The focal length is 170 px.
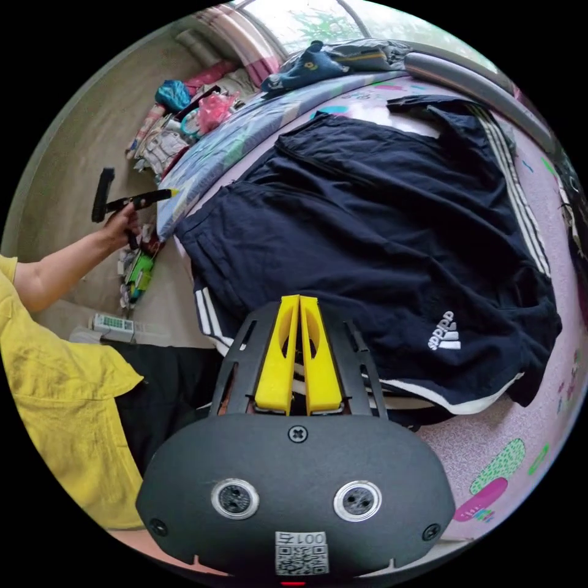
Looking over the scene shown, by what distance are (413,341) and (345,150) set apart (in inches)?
16.25

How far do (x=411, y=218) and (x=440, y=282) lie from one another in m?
0.120

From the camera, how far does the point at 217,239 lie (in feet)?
1.165

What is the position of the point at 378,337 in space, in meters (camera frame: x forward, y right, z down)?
(0.184, 0.093, 0.043)

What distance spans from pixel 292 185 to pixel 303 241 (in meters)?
0.163

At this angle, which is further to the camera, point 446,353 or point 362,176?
point 362,176

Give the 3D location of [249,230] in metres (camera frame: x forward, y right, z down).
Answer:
(0.318, -0.094, -0.137)

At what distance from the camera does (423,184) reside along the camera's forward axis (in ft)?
0.724

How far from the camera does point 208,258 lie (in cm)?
34.7

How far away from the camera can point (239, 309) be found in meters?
0.275

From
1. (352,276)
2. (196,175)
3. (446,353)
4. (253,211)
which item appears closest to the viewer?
(446,353)

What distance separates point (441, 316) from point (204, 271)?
42.1 cm

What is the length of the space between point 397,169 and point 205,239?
0.448 metres

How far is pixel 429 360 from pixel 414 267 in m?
0.115

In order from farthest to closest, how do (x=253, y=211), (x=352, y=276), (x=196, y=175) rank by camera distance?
(x=196, y=175) → (x=253, y=211) → (x=352, y=276)

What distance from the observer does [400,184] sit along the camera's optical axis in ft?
0.725

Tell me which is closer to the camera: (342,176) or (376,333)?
(376,333)

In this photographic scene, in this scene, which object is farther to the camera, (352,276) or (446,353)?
(352,276)

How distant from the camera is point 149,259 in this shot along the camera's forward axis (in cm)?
230.5

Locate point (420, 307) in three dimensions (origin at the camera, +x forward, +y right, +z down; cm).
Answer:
(17.5, 14.7, 0.9)

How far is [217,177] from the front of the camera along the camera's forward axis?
523mm

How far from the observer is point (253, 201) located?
1.192 ft

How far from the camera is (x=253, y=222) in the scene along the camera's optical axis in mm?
326
